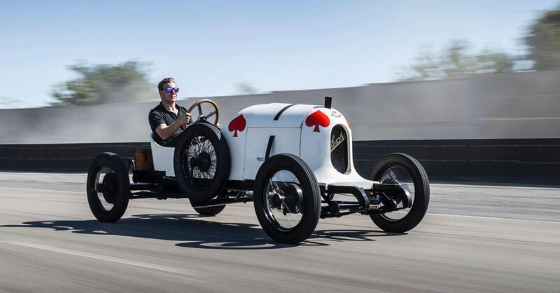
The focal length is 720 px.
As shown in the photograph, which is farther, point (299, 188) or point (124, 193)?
point (124, 193)

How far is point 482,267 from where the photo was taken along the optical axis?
5.50 m

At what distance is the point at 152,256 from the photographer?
596 centimetres

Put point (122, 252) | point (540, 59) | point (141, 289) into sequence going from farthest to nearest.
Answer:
point (540, 59)
point (122, 252)
point (141, 289)

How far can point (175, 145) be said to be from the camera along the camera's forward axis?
8.05 meters

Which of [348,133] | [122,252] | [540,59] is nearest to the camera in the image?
[122,252]

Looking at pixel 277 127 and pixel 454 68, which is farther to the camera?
pixel 454 68

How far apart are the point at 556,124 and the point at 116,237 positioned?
416 inches

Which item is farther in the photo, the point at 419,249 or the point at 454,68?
the point at 454,68

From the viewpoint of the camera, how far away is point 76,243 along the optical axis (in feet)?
21.9

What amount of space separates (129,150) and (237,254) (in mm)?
15246

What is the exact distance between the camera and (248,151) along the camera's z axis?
290 inches

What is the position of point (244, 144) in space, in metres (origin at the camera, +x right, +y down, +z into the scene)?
(-0.36, -0.02, 7.41)

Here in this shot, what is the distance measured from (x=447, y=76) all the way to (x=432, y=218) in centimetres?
1371

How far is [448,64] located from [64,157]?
12.0 meters

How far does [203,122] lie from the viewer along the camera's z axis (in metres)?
7.84

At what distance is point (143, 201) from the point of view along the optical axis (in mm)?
11602

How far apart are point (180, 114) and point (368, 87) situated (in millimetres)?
9264

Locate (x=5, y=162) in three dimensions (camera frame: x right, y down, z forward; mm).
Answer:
(-8748, 524, 22891)

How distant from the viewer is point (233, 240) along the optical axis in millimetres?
6902

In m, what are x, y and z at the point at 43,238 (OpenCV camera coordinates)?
(-2.31, 0.90, 7.04)

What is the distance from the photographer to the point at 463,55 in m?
21.8

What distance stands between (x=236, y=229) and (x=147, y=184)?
1.35m
